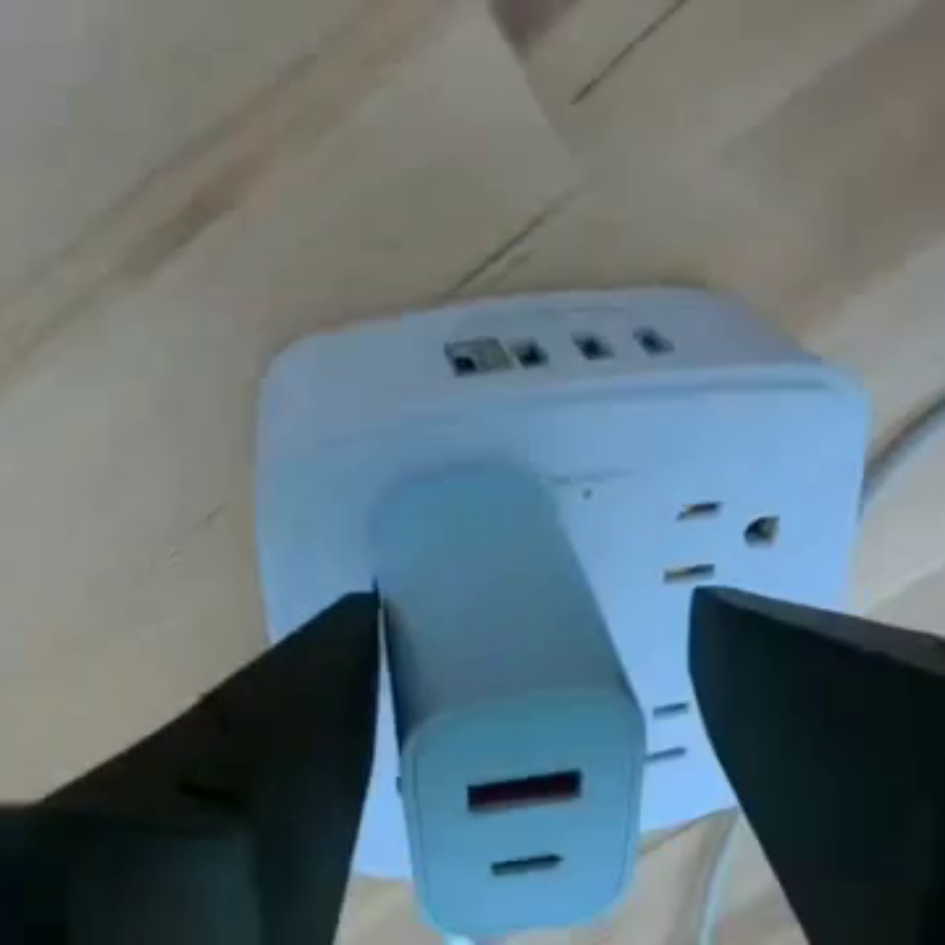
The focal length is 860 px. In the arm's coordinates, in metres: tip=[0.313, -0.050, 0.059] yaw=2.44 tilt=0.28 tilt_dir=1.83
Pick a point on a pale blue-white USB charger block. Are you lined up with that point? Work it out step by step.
Pale blue-white USB charger block: pixel (492, 689)
Where the gripper would land: (527, 621)
Offset right in the image ~ -0.010 m
Offset up in the image ~ 0.005 m (measured parallel to the ground, though from here the point appears below the landing spot)
Image right, in the arm's axes = (cos(yaw), sin(yaw)) = (cos(2.44), sin(2.44)) = (-0.764, 0.645)
Image up, in the arm's axes = (-sin(yaw), cos(yaw)) = (-0.645, -0.764)
Move = offset right * image right + offset up * image up = -0.010 * (-0.764, 0.645) + 0.005 * (-0.645, -0.764) = (0.004, -0.010) m
Goal = tip + move = (0.313, -0.050) + (0.004, -0.010) = (0.317, -0.060) m
Distance to move = sqrt(0.004**2 + (-0.010)**2) = 0.011 m
Lined up (within 0.02 m)? 0.011 < 0.02, so yes
